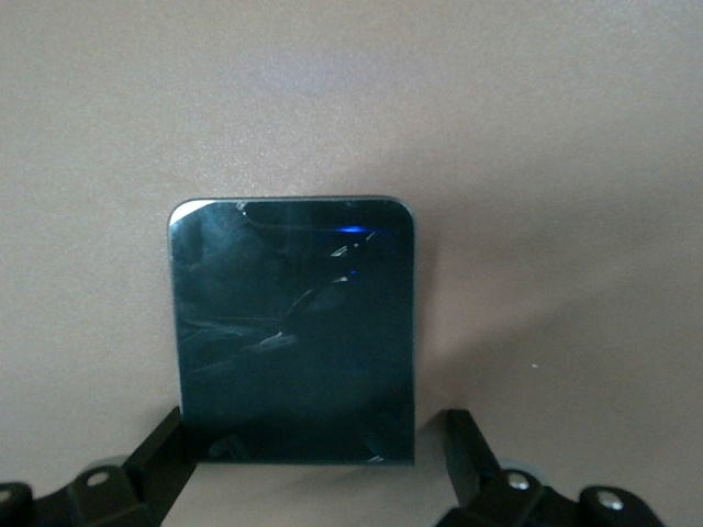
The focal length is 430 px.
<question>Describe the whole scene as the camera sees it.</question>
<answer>A dark, shiny slab with rounded top corners sits against a plain beige surface, with streaks and reflections on its face. Two black gripper fingers reach in from the lower left and lower right. Soft shadows fall to the right of the slab.</answer>
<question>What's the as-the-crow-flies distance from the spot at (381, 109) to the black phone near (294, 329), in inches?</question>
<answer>2.9 in</answer>
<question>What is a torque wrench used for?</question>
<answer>It is used to tighten a bolt or nut to a chosen amount of torque.</answer>
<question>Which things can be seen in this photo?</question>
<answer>A dark glossy slab with rounded top corners, two black gripper fingers and a plain beige surface.</answer>
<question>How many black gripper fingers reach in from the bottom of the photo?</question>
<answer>Two fingers</answer>
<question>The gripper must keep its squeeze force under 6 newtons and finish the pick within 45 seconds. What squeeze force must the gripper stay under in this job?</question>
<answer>6 newtons</answer>
